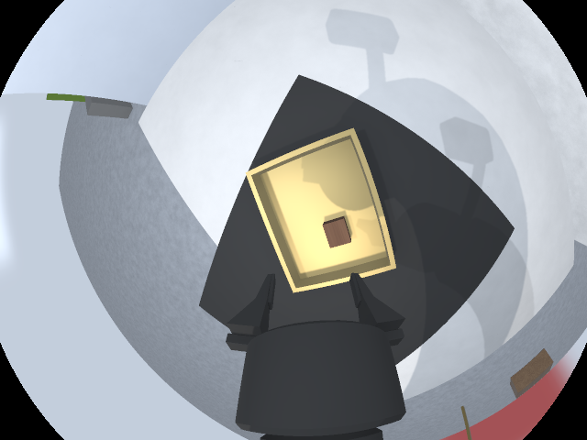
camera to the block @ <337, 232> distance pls Approximately 220 mm.
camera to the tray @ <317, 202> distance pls Approximately 233 mm.
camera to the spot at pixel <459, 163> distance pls Approximately 176 mm.
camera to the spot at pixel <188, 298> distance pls Approximately 1253 mm.
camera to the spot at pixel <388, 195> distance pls Approximately 211 mm.
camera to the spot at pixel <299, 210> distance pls Approximately 241 mm.
